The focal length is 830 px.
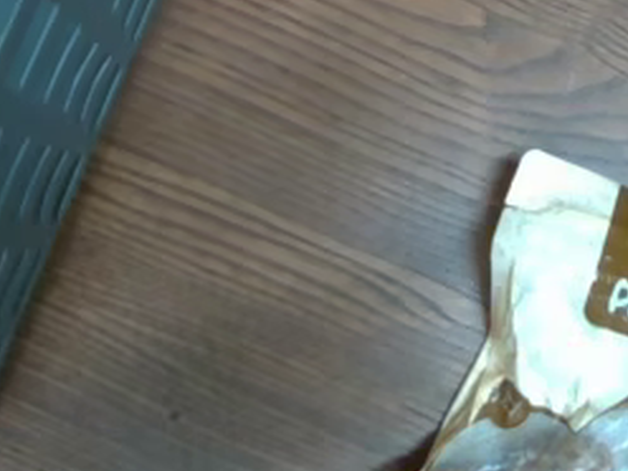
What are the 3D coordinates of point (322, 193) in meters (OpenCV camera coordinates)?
(0.005, -0.018, 0.371)

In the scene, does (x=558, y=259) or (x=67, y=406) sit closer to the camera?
(x=558, y=259)

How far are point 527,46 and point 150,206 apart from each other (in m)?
0.182

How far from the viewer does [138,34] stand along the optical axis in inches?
14.01

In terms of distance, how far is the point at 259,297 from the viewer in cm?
37.2

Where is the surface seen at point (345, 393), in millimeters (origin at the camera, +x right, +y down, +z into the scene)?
(15, 70, 367)

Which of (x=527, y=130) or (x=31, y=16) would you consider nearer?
(x=31, y=16)

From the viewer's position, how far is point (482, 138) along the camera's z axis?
1.203ft

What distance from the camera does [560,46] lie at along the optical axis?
0.366 m

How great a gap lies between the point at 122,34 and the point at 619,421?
24.6 cm

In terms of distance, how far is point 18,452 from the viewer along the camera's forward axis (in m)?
0.378

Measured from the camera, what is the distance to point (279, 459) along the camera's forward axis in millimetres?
369

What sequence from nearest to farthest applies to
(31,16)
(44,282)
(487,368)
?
(31,16)
(487,368)
(44,282)

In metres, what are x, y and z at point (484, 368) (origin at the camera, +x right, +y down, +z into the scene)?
(0.075, 0.059, 0.356)

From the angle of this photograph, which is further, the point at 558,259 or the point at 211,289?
the point at 211,289

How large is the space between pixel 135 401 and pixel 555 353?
0.180 m

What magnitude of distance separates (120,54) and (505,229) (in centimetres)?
16.7

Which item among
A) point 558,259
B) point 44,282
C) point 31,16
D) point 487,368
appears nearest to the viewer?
point 31,16

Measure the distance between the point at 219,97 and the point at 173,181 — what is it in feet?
0.136

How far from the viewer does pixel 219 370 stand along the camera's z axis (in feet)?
1.221

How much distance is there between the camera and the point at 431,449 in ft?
1.189

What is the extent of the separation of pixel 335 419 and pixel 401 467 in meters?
0.036

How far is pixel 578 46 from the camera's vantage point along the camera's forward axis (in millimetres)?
365
